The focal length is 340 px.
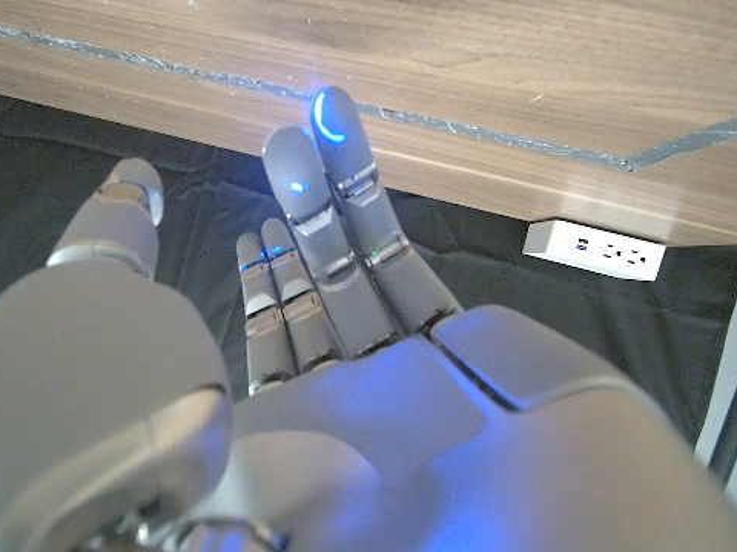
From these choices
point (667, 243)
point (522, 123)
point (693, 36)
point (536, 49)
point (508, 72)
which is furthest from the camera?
point (667, 243)

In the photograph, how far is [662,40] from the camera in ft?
0.547

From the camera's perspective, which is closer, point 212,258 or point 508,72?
point 508,72

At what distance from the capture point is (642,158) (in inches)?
10.99

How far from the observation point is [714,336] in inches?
20.73

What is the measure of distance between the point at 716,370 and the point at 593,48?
1.731 ft

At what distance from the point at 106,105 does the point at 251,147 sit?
0.204 meters

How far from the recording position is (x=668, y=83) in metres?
0.192

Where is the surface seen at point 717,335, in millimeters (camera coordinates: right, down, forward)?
(445, 72, 525)

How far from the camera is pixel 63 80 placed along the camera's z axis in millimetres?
366

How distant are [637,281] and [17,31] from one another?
2.548 ft

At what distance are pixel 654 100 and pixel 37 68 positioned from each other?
22.26 inches

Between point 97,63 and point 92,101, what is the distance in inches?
7.14

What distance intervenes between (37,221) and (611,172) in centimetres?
79.5

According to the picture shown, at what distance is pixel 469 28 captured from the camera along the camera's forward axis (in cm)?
17.7

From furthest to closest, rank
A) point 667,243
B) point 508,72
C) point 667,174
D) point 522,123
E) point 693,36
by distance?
point 667,243 > point 667,174 > point 522,123 > point 508,72 > point 693,36

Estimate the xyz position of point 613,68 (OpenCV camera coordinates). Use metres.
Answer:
(0.115, -0.092, 0.188)

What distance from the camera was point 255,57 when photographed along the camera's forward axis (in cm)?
23.7

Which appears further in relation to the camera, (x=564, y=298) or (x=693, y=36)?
(x=564, y=298)

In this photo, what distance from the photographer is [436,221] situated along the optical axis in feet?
1.826

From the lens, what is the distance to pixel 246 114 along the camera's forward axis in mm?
356

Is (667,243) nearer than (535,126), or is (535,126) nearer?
(535,126)

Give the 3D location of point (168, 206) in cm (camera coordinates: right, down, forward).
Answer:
(-33.5, -10.7, 52.9)
